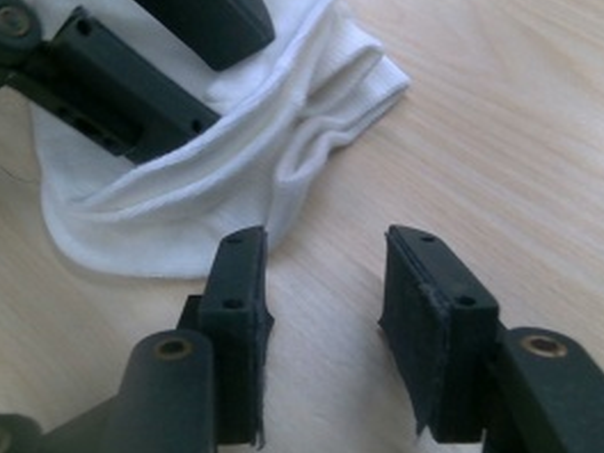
The distance of the cloth seen at column 177, row 204 from point column 502, row 245 is about eight centimetres.
Weighing the cloth seen at column 177, row 204 against point column 502, row 245 for camera distance, the nearer is the cloth seen at column 177, row 204.
From the lens, point column 321, row 213 is about thirteen centimetres away.
From the viewpoint of this photo, point column 277, row 49 is eleven centimetres away.
The 3D distance between point column 506, row 74 and point column 99, row 399 comes to fourteen centimetres.
Measured from the camera, point column 506, row 74 is fifteen centimetres away.
Of point column 99, row 399 and point column 426, row 1, the more distant from the viewpoint is point column 426, row 1.
